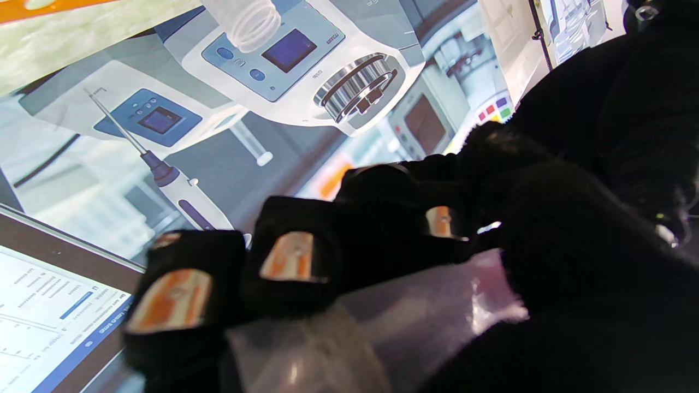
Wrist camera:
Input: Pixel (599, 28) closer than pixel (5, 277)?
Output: no
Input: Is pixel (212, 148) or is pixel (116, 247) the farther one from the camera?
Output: pixel (212, 148)
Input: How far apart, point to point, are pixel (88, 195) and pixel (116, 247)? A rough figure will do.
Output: approx. 4 inches
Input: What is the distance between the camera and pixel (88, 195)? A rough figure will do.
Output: approx. 18 inches
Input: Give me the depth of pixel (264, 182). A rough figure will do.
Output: approx. 25 inches
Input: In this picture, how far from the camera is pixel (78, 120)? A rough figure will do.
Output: approx. 18 inches
